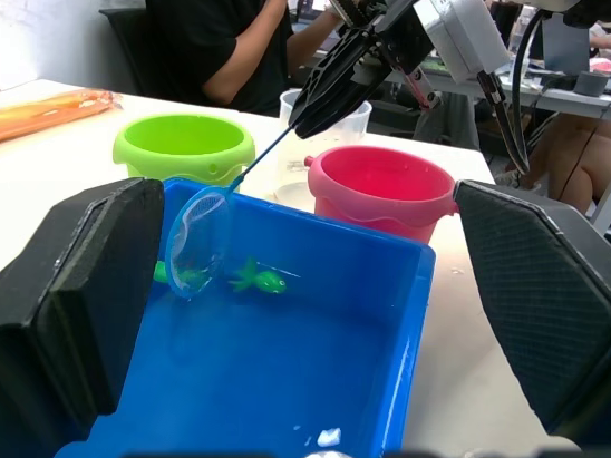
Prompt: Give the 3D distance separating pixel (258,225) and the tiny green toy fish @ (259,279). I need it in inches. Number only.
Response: 1.7

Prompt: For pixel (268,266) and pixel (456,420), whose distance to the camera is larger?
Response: pixel (268,266)

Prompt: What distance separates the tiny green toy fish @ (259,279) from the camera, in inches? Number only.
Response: 12.8

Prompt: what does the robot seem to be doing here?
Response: It seems to be scooping small toys out of a bin with a little net.

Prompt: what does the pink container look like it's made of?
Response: Soft plastic or silicone

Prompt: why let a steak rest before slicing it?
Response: Resting lets the juices settle so less runs out when you cut it.

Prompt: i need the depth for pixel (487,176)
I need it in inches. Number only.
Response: 23.4

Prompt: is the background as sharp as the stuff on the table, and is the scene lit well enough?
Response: The scene is brightly lit, and the background is a bit softer than the items on the table.

